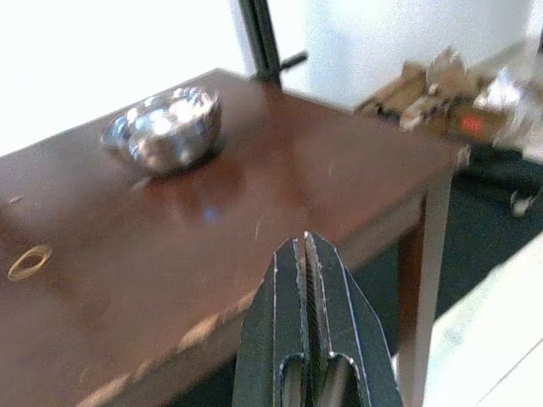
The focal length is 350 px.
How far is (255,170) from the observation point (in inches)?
15.69

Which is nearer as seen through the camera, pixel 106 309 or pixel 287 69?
pixel 106 309

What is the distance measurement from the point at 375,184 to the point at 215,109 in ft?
0.70

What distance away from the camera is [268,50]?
0.96 metres

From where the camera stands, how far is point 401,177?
1.094 ft

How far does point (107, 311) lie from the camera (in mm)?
280

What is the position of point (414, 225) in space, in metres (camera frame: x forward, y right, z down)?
(0.362, 0.147, 0.025)

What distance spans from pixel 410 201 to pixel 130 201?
31.1 cm

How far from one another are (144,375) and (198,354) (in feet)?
0.12

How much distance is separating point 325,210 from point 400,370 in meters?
0.44

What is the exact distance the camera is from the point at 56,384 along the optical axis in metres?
0.24

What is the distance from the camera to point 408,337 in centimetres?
52.3

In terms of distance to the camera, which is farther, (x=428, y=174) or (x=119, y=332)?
(x=428, y=174)

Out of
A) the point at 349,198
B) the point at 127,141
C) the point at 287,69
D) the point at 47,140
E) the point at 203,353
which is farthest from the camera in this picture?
the point at 287,69

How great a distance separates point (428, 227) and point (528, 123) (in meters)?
1.13

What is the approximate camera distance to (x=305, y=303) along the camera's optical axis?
0.08 meters

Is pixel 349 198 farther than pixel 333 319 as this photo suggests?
Yes

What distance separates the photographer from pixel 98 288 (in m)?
0.30

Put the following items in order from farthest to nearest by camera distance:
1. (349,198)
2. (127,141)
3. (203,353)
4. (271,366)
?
(127,141) → (349,198) → (203,353) → (271,366)

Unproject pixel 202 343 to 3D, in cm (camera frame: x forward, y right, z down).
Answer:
(25.0, -5.3, 10.3)

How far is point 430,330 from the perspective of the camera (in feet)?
1.69

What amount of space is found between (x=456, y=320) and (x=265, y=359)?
2.982 ft

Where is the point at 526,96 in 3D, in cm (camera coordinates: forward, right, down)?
(120.8, 88.3, -37.1)
